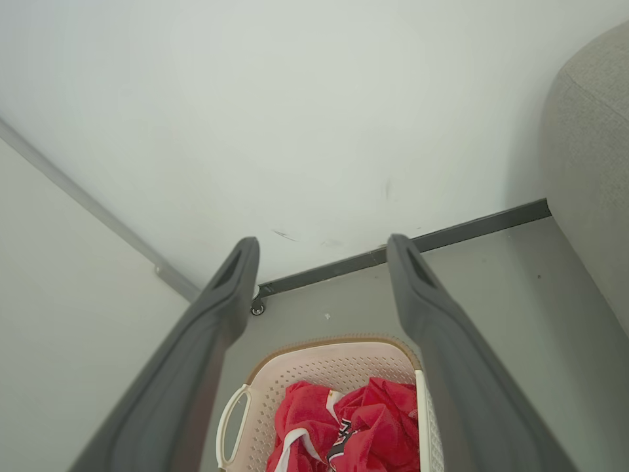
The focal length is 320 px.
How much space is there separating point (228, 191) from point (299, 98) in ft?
0.689

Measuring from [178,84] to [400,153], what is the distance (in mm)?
367

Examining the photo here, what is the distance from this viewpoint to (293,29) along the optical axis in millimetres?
462

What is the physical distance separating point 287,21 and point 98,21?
0.273m

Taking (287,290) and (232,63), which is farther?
(287,290)

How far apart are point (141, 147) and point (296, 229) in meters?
0.315

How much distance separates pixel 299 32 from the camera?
1.523ft

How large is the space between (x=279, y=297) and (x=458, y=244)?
0.409 metres

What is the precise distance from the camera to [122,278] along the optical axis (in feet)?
2.370

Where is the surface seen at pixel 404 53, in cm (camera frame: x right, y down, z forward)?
(12.5, -25.3, 46.9)

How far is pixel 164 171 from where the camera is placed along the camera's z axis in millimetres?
599

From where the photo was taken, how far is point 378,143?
53.9cm

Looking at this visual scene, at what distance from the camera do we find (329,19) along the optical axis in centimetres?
45.3

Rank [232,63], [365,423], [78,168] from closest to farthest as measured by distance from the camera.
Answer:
1. [365,423]
2. [232,63]
3. [78,168]

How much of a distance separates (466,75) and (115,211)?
67.0 centimetres

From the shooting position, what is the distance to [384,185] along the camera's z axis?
0.574 meters

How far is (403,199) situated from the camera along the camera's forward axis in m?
0.583

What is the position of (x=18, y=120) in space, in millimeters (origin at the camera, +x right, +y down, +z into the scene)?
(-535, -209, 569)

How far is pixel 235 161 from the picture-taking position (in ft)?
1.890

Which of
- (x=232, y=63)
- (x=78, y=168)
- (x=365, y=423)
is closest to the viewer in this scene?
(x=365, y=423)

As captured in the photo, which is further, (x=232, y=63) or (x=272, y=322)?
(x=272, y=322)

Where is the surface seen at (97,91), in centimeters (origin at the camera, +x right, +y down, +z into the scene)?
(-35.2, -23.5, 52.7)

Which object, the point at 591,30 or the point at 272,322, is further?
the point at 272,322
